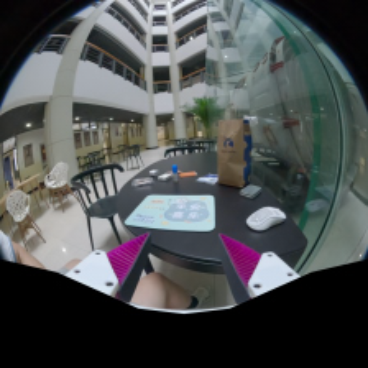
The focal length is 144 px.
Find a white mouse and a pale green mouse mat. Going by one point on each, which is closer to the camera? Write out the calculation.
White mouse: at (265, 217), depth ≈ 32.8 cm
Pale green mouse mat: at (171, 212), depth ≈ 44.5 cm
Comparison: 32.8 < 44.5
Answer: white mouse
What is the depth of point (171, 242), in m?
0.317
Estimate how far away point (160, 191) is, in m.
0.630
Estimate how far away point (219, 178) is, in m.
0.643
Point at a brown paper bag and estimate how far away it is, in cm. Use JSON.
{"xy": [232, 153], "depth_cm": 56.0}
